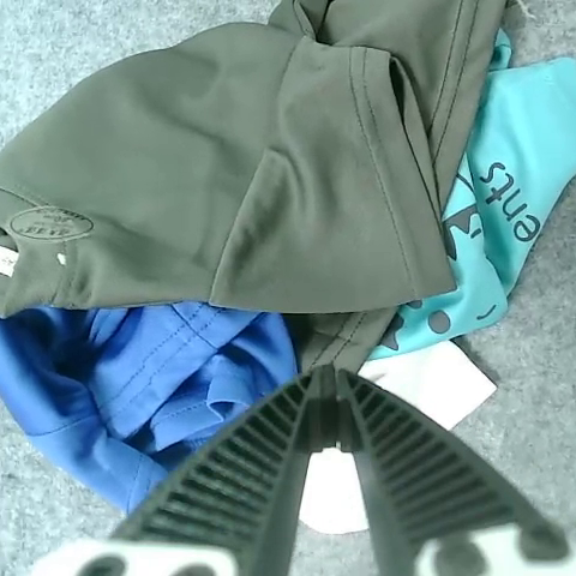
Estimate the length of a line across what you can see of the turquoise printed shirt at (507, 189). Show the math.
Actual span ≈ 14.3 cm
Edge pixels: (447, 340), (559, 59)
Span in the image = √((559 − 447)² + (340 − 59)²) = 302 px
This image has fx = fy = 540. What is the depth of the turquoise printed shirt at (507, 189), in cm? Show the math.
Distance = focal length × actual span / span in the image = 540 × 14.3 / 302 = 25.6 cm
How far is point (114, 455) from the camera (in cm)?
22.3
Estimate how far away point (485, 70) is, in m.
0.242
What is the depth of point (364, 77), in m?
0.229
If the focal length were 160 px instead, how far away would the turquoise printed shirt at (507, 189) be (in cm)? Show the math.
Distance = focal length × actual span / span in the image = 160 × 14.3 / 302 = 7.6 cm
